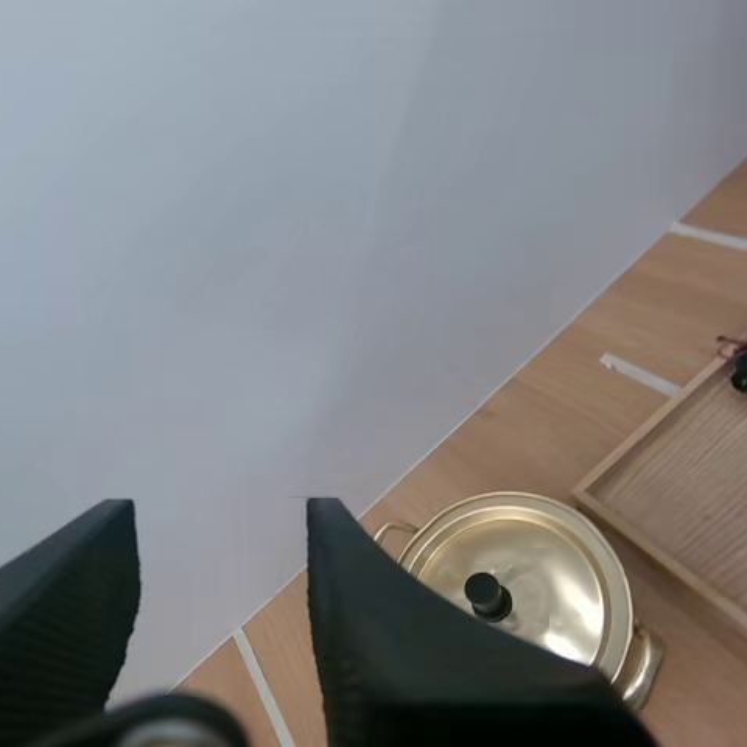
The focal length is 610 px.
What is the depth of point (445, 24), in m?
0.425
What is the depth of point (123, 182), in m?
0.358
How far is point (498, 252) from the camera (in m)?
0.561
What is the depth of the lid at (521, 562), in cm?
37.8
